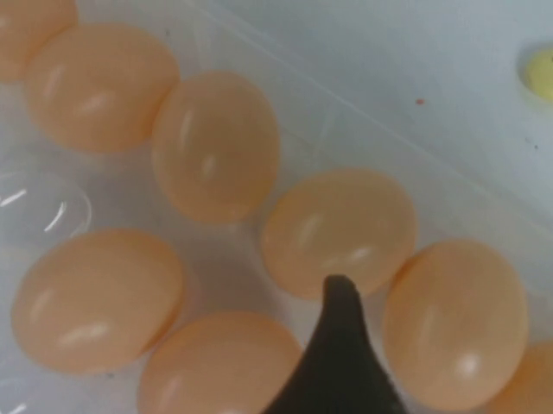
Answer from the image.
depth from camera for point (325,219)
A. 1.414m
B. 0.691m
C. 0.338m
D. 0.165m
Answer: D
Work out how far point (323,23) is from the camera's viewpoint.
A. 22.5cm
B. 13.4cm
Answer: A
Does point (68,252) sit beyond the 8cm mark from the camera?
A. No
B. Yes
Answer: B
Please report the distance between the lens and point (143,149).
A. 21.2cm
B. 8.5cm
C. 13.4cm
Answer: A
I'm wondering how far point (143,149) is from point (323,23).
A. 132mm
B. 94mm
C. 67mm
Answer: B
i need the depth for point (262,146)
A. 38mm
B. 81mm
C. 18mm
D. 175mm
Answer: D
